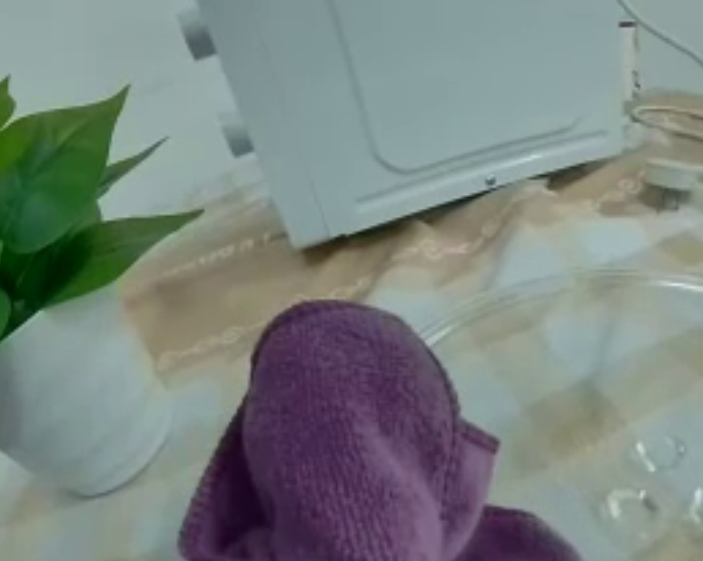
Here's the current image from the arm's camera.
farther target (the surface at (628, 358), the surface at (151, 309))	surface at (151, 309)
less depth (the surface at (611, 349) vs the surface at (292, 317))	surface at (292, 317)
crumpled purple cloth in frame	Yes.
